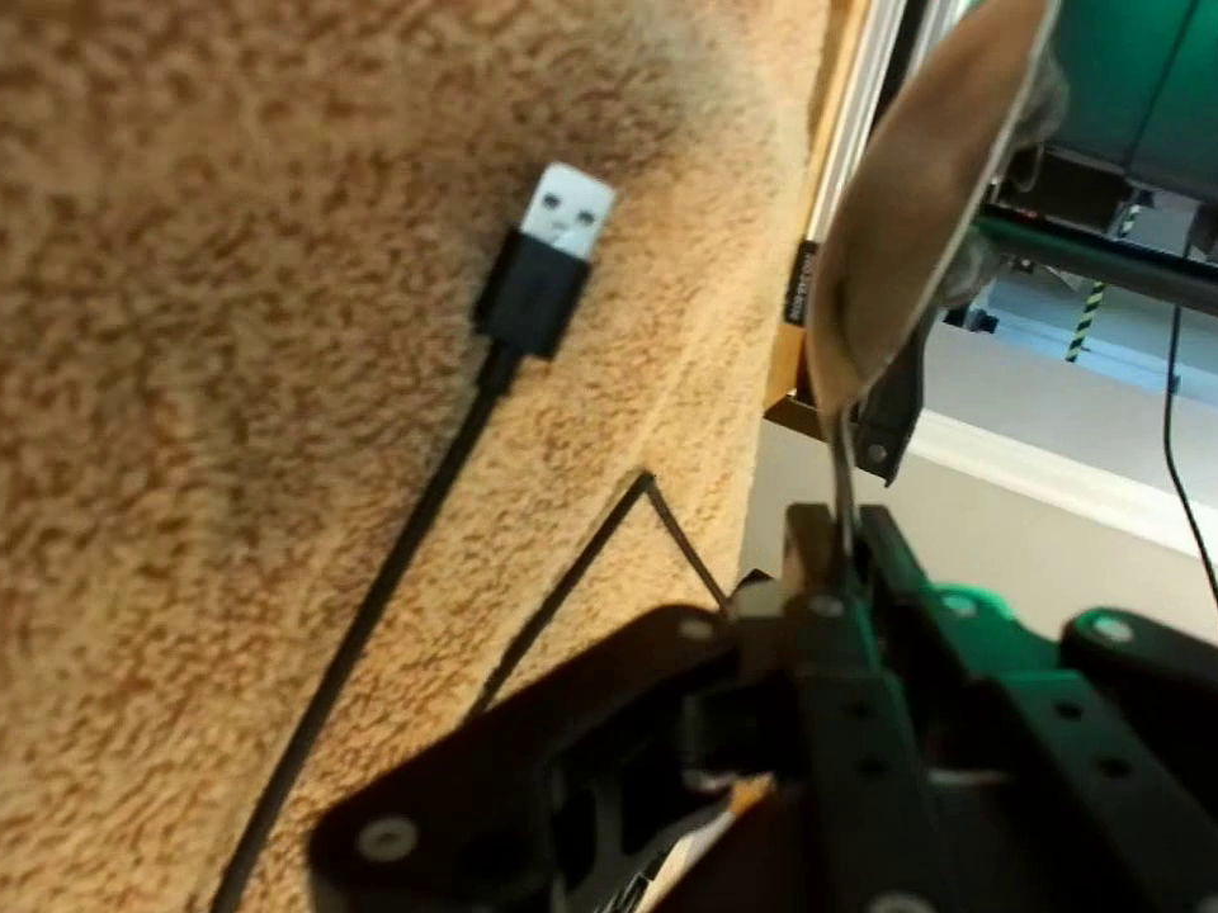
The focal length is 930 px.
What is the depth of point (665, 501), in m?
0.278
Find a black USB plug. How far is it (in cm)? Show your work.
Pixel: (538, 270)
Edges: (487, 391), (584, 174)
Size in the image = √((584 - 487)² + (391 - 174)²) = 238 px
Physical size ≈ 3.8 cm
Depth = focal length · physical size / size in the image = 930 · 3.8 / 238 = 14.8 cm
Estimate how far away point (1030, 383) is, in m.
1.752
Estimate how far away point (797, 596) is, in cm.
13.2
